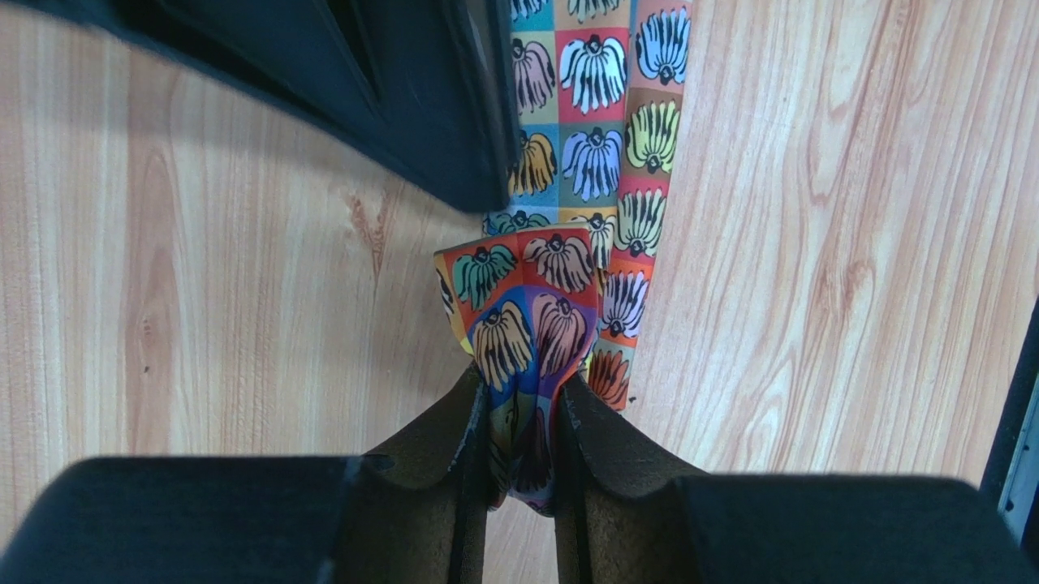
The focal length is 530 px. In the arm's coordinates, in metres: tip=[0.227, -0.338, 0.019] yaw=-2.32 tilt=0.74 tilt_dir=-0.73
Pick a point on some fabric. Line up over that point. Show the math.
Fabric: at (601, 49)
Where the gripper would land: (524, 364)
Gap right in the picture ≈ 0.019 m
Gap up in the picture ≈ 0.084 m
Picture right, in the arm's axes = (cos(yaw), sin(yaw)) = (cos(-2.32), sin(-2.32)) = (-0.681, -0.732)
Picture up, in the arm's axes = (-sin(yaw), cos(yaw)) = (0.732, -0.681)
Move = gap right × picture right + gap up × picture up = 0.019 × (-0.681, -0.732) + 0.084 × (0.732, -0.681) = (0.049, -0.071) m
Goal = tip + move = (0.227, -0.338) + (0.049, -0.071) = (0.276, -0.409) m
Distance to move = √(0.049² + (-0.071)²) = 0.086 m
Lined up before the move (within 0.02 m)? 0.086 ≥ 0.02, so no
